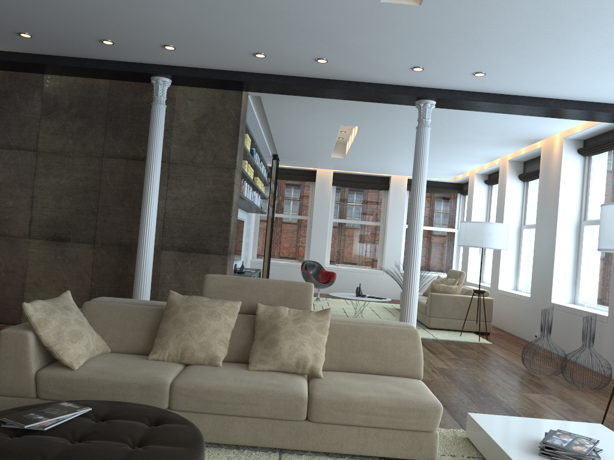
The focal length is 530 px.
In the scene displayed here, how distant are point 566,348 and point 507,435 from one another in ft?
14.3

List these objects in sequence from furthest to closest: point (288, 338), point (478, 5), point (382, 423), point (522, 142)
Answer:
point (522, 142) → point (478, 5) → point (288, 338) → point (382, 423)

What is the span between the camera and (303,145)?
9.78 m

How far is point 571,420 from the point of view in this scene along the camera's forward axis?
4.22 m

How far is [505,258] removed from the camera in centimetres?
952

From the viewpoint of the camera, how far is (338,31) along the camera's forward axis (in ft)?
14.5

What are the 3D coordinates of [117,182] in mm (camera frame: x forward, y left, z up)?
(6108, 2180, 541)

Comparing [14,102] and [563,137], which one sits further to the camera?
[563,137]

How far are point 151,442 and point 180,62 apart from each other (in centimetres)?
434

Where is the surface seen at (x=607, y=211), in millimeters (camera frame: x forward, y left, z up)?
(4067, -2295, 144)

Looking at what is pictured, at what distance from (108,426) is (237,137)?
4.27m

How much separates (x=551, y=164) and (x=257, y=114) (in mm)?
4399

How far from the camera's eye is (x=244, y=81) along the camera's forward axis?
5.71 meters

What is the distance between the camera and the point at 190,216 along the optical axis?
611 centimetres

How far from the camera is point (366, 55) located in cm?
491

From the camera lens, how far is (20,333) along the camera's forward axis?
303 cm

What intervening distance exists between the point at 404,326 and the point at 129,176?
3811 millimetres

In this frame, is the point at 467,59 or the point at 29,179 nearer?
the point at 467,59

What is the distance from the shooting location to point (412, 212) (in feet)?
19.2

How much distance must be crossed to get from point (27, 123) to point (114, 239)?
1.67 meters

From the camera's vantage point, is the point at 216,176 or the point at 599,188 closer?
the point at 216,176

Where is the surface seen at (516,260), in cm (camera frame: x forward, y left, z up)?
(952, -375, -54)

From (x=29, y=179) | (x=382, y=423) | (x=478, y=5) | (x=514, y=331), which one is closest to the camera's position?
(x=382, y=423)
